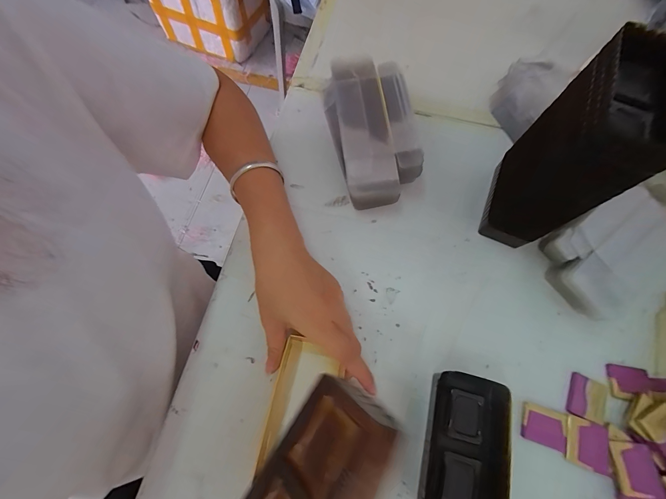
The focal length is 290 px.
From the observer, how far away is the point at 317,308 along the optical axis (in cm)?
23.7

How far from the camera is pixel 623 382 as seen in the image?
0.288 m

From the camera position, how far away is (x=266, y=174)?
27.8 centimetres

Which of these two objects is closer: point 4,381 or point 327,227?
point 4,381

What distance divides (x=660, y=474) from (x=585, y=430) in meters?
0.059

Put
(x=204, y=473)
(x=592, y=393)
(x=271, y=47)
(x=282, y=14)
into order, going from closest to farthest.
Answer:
(x=204, y=473), (x=592, y=393), (x=282, y=14), (x=271, y=47)

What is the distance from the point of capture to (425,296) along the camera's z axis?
0.317 meters

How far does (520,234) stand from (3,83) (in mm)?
411

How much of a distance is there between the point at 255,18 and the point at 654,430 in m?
1.944

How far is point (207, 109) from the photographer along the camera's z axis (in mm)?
279

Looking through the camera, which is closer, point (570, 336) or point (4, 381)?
point (4, 381)

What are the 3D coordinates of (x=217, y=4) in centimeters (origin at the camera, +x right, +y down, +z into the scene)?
(-49.7, -105.0, 123.8)

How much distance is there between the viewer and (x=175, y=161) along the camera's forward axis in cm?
28.0

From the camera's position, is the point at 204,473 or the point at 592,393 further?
the point at 592,393

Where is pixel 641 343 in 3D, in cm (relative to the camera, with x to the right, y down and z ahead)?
(32.9, 10.0, 30.8)

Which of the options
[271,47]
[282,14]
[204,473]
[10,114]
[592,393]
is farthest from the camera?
[271,47]

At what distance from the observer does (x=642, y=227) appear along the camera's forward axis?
1.014ft

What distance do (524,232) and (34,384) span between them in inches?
16.27

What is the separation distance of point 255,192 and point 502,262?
0.286 metres

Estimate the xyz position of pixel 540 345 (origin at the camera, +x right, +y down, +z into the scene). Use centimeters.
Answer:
(21.7, 10.0, 30.3)

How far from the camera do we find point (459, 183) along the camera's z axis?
0.360m

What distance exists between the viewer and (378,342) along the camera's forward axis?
29.7cm

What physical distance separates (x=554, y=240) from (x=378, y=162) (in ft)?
0.668
